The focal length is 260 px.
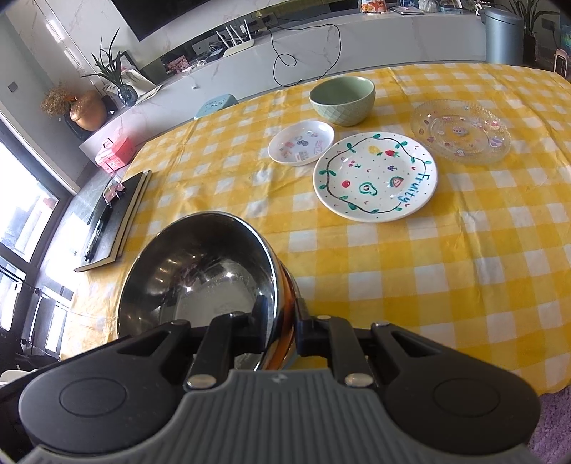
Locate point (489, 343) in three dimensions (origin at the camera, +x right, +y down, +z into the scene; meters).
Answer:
(0.173, 0.085, 0.159)

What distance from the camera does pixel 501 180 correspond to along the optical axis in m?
0.227

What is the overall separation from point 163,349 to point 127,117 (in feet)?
6.725

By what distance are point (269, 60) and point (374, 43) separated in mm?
593

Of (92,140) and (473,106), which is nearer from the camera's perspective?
(473,106)

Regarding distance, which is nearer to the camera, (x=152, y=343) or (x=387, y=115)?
(x=152, y=343)

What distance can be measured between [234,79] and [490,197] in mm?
1530

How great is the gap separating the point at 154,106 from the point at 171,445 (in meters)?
1.926

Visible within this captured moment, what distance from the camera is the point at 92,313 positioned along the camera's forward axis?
34.6cm

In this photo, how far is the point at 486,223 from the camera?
212 millimetres

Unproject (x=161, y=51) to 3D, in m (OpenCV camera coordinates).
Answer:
(-0.823, -1.300, 1.365)

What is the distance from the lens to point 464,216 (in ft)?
0.741

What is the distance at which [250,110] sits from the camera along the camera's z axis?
19.49 inches

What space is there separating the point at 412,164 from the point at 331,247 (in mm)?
140

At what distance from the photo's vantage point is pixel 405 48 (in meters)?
1.072

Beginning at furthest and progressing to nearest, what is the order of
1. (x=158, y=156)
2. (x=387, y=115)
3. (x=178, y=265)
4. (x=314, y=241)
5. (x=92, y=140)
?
(x=92, y=140) > (x=158, y=156) > (x=387, y=115) > (x=314, y=241) > (x=178, y=265)

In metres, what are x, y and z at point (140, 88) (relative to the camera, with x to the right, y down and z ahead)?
(-0.997, -1.078, 1.487)

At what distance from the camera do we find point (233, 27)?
1230 mm

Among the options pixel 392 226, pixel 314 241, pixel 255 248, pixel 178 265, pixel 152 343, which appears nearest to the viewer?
pixel 152 343

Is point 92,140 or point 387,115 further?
point 92,140

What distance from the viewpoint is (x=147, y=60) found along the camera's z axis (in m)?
1.414

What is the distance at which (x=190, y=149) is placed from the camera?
493 millimetres

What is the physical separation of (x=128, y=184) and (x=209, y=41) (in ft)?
4.779
